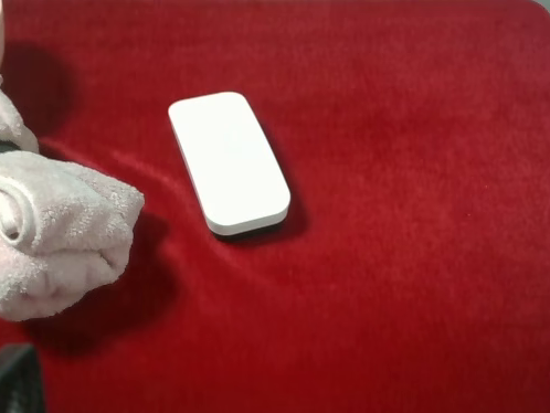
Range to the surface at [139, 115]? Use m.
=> Approx. 0.549 m
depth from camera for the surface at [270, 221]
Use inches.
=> Approx. 18.2 in
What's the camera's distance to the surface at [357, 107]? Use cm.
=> Approx. 56.5 cm
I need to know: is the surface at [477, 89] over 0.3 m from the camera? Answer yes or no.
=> Yes
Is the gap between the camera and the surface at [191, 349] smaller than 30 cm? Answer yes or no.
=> No
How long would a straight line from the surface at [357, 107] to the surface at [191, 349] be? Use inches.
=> Approx. 10.1 in
